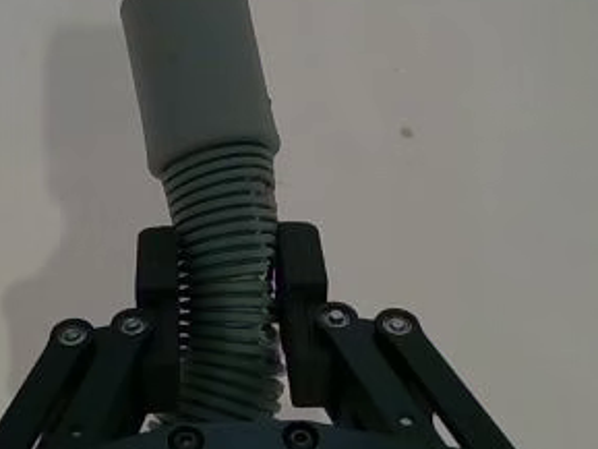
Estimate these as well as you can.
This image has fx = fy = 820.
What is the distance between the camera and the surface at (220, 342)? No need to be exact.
16 centimeters
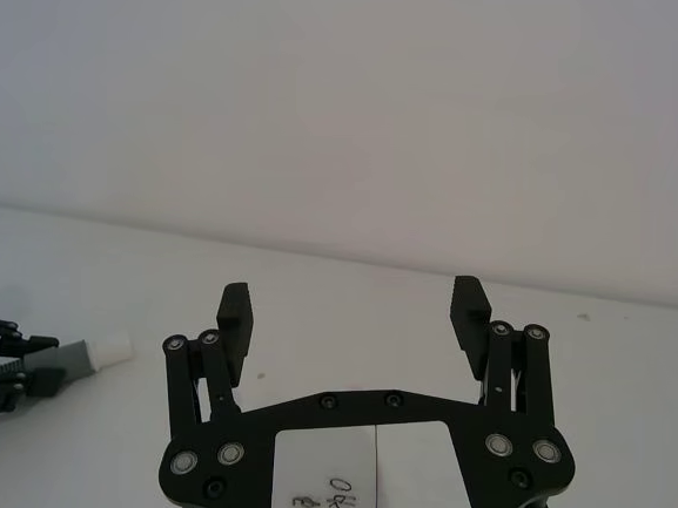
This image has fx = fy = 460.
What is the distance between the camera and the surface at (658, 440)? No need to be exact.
30 centimeters
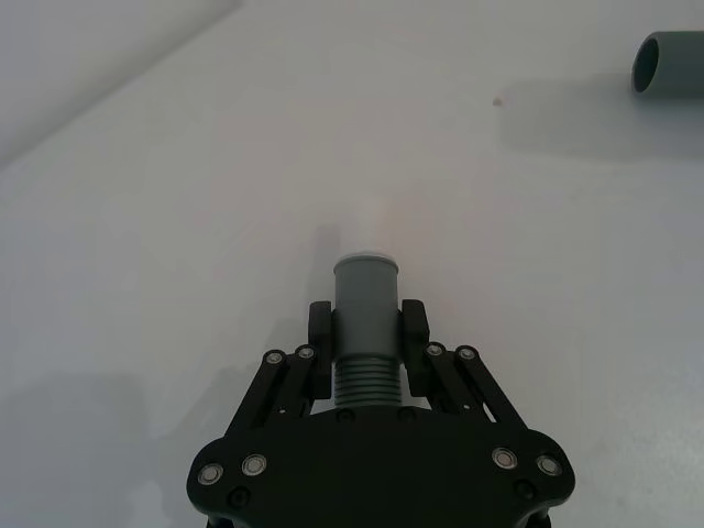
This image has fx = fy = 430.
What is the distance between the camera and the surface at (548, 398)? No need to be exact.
14 centimeters
